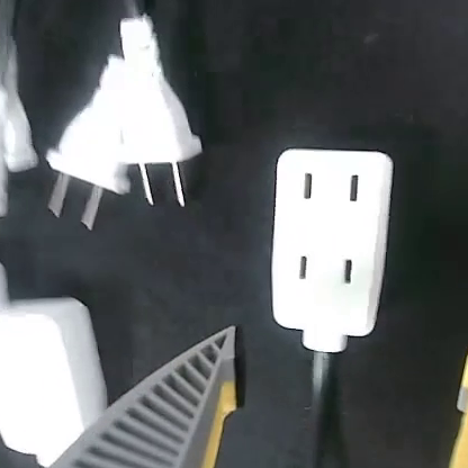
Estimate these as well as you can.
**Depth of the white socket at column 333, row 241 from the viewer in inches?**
Maybe 5.4 inches.

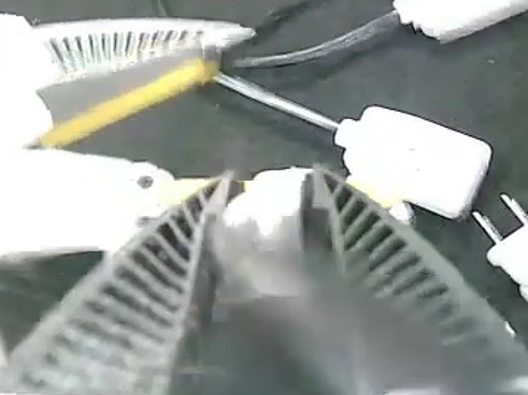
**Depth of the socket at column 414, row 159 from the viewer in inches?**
Maybe 10.1 inches.

